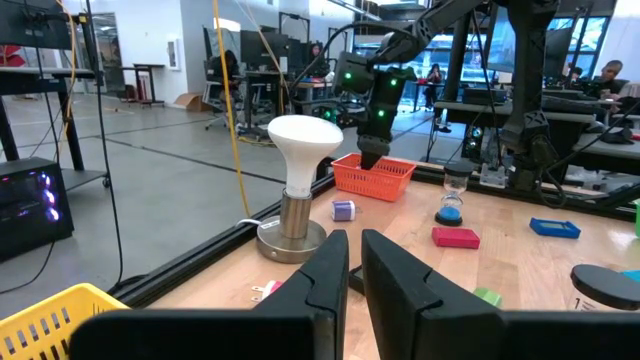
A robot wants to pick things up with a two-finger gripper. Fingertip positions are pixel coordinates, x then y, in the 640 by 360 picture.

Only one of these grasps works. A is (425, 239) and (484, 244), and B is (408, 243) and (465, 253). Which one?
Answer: A

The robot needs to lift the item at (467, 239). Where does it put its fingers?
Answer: [[426, 236], [481, 244]]

